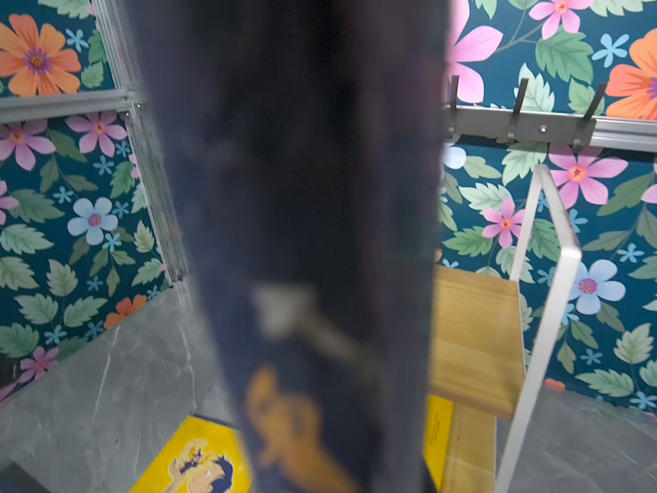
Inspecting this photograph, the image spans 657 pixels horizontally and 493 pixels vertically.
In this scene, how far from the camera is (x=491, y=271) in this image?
523mm

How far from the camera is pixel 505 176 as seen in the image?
1.493 ft

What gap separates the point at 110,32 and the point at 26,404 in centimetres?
59.6

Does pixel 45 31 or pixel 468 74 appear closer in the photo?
pixel 468 74

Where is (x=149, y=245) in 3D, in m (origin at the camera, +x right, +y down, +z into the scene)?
(-0.413, -0.005, 0.815)

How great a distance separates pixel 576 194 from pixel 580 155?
0.052 meters

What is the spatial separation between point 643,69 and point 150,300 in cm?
91.0

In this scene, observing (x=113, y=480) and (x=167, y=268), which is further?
(x=167, y=268)

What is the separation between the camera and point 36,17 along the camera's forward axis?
0.554 metres

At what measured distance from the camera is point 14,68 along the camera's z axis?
0.548 metres

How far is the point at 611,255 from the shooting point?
432mm

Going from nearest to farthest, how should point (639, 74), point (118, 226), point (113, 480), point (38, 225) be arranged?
point (639, 74), point (113, 480), point (38, 225), point (118, 226)

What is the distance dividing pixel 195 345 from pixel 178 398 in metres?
0.109

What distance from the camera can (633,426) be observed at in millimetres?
460

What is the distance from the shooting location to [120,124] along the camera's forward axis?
2.288ft

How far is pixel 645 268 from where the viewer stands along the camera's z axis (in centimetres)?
41.9

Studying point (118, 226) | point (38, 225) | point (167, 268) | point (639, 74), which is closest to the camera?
point (639, 74)

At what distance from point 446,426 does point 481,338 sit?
0.522ft

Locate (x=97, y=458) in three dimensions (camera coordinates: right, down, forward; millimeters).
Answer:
(-308, 266, 488)

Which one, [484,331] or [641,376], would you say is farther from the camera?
[641,376]

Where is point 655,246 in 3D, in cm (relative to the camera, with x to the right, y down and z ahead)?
(44.2, 0.0, 40.3)

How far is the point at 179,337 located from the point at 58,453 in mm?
214

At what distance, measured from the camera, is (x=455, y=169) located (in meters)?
0.482
